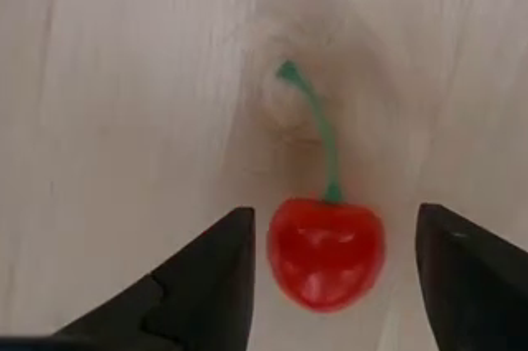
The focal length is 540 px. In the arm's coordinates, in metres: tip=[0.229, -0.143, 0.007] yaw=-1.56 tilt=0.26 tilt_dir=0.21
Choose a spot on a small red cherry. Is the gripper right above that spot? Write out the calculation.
Small red cherry: pixel (325, 254)
Spot straight below the gripper: (323, 230)
Offset right in the image ≈ 0.001 m
Offset up in the image ≈ -0.003 m
Image right, in the arm's axes = (cos(yaw), sin(yaw)) = (cos(-1.56), sin(-1.56)) = (0.011, -1.000)
Image up, in the arm's axes = (-sin(yaw), cos(yaw)) = (1.000, 0.011)
Move = offset right · image right + offset up · image up = 0.001 · (0.011, -1.000) + (-0.003) · (1.000, 0.011) = (-0.003, -0.001) m
New position = tip + move = (0.229, -0.143) + (-0.003, -0.001) = (0.226, -0.144) m
Distance to move = √((-0.003)² + (-0.001)²) = 0.003 m
Lined up (within 0.02 m)? 0.003 < 0.02, so yes
